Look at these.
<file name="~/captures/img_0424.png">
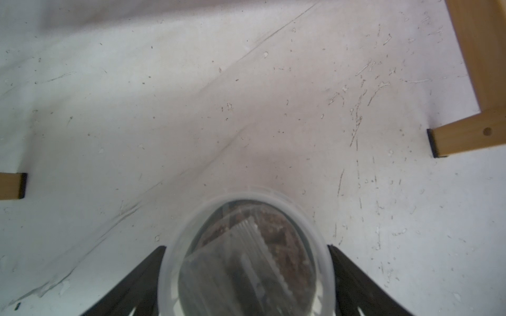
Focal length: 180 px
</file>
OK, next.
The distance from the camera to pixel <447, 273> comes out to 0.120 m.
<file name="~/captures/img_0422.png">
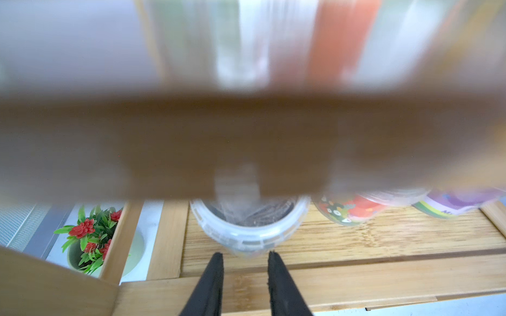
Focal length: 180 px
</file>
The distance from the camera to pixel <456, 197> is 0.139 m.
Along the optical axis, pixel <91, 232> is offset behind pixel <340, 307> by 0.190 m.
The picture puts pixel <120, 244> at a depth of 0.118 m.
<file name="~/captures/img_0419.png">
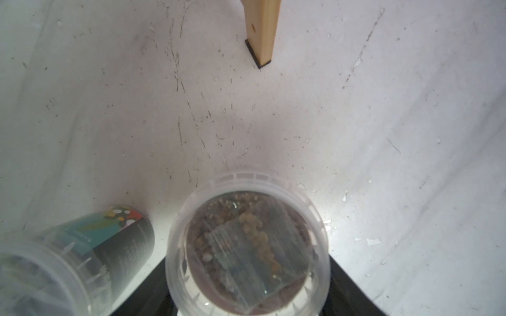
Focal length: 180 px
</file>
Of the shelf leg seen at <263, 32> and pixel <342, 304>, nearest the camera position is pixel <342, 304>.
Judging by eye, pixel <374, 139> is 0.127 m from the camera.
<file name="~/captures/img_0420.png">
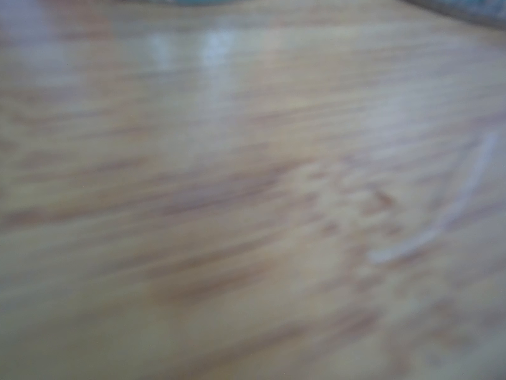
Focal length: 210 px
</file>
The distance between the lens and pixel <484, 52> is 0.206 m.
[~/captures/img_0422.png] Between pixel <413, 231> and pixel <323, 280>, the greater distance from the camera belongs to pixel <413, 231>.
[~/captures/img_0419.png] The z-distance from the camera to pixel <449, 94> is 0.122 m.
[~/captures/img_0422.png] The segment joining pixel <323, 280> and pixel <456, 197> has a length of 0.115 m.
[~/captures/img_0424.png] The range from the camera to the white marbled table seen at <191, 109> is 0.151 m.
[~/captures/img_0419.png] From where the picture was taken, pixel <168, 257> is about 0.073 m away.
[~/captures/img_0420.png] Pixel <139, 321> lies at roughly 0.048 m from the camera.
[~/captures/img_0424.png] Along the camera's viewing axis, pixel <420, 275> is 0.121 m out.
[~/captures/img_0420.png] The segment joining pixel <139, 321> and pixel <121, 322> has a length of 0.004 m.
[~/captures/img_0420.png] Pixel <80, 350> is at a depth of 0.044 m.
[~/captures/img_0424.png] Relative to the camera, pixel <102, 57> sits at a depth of 0.164 m.
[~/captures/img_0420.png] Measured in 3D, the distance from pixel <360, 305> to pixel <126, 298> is 0.062 m.
